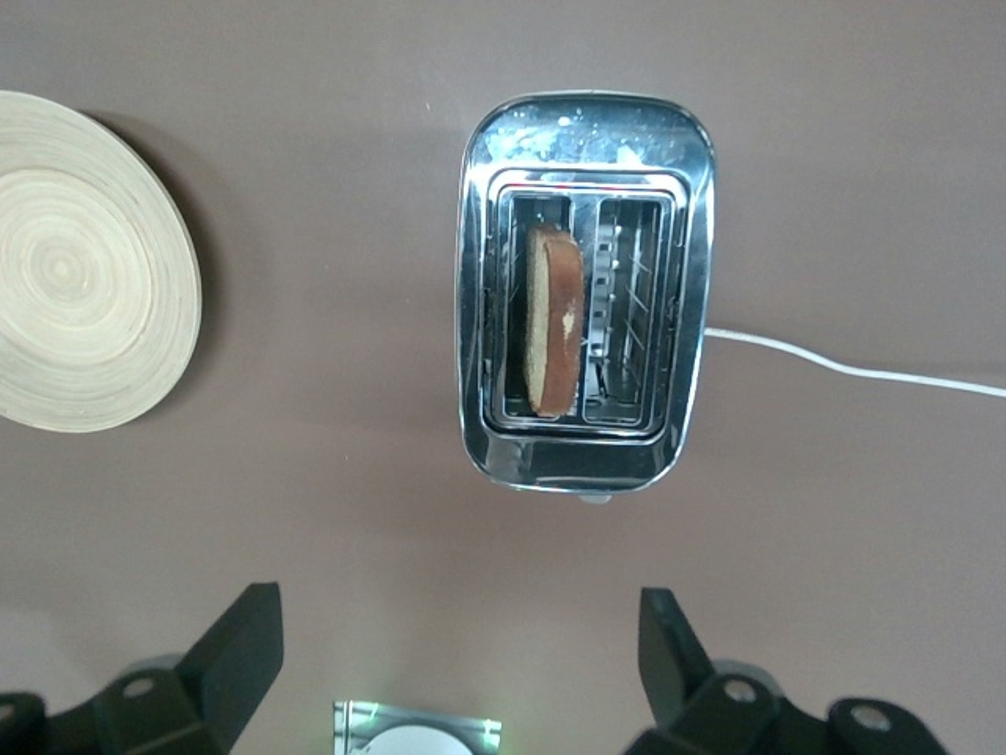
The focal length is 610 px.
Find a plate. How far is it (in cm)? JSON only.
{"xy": [99, 268], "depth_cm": 57.0}
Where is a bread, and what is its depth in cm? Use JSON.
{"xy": [550, 345], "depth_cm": 32.7}
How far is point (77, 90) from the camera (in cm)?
53.6
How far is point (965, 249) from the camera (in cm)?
52.0
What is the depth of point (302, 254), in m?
0.562
